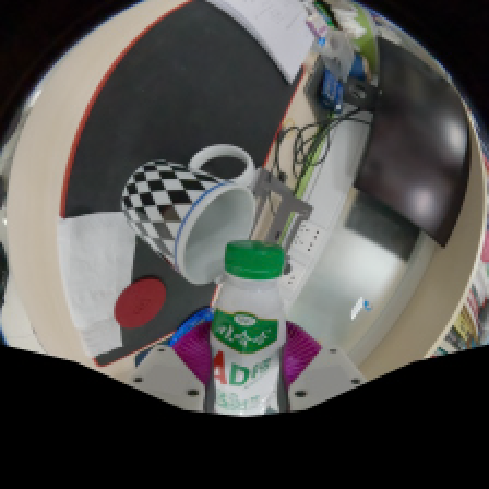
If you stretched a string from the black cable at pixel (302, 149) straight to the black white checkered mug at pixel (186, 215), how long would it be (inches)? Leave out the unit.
16.5
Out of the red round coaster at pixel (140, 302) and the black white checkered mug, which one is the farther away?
red round coaster
